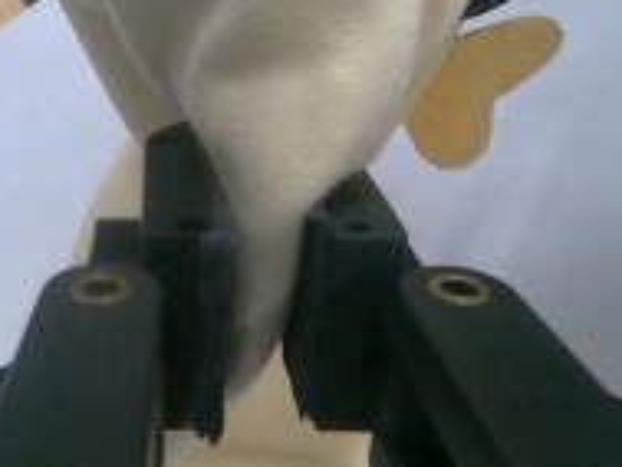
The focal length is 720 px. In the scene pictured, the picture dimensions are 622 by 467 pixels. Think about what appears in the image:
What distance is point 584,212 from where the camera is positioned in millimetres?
312

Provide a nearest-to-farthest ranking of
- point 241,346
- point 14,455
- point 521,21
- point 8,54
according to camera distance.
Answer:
point 14,455 < point 241,346 < point 521,21 < point 8,54

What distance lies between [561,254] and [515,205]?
26 millimetres

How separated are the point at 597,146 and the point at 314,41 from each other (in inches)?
11.05

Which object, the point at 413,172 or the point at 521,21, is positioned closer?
the point at 521,21

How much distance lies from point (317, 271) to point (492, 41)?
0.383 feet

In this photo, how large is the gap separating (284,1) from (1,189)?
19.8 centimetres

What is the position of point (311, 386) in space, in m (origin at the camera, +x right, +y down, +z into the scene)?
(0.000, 0.019, 0.092)

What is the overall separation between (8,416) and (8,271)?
191 mm

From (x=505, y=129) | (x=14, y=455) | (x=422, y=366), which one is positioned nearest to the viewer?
(x=14, y=455)

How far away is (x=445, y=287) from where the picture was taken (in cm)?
8.4

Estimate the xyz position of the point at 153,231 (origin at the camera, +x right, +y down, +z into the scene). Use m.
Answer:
(-0.019, 0.000, 0.082)

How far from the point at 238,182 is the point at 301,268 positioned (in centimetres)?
1.4

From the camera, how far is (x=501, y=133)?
0.330 meters

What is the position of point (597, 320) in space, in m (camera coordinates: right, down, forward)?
(0.102, 0.032, 0.280)

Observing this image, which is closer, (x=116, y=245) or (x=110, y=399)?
(x=110, y=399)

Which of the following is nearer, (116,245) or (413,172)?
(116,245)

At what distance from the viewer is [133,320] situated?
71 millimetres

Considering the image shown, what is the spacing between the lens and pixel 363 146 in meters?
0.095

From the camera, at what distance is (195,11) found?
8.7 centimetres

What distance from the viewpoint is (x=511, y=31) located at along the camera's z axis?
0.184 metres

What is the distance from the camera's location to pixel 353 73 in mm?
89

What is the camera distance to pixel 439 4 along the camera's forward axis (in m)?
0.114
